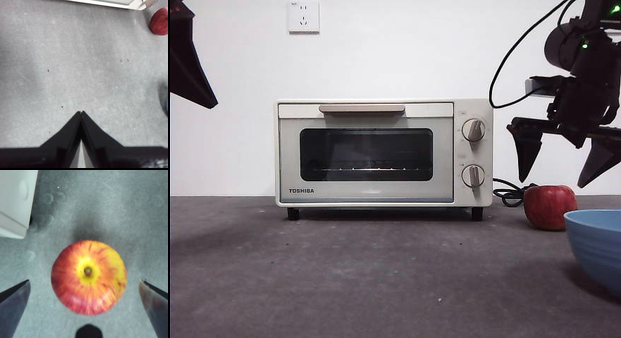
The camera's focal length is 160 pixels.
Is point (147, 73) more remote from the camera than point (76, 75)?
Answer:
Yep.
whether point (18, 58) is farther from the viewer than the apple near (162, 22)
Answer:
Nope.
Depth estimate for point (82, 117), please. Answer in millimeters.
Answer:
About 117 millimeters.
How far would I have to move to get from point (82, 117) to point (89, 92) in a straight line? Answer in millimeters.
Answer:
About 218 millimeters.
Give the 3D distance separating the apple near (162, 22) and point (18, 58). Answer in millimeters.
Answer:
About 398 millimeters.
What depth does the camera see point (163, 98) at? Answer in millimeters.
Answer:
About 450 millimeters.
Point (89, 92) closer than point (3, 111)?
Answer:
Nope.
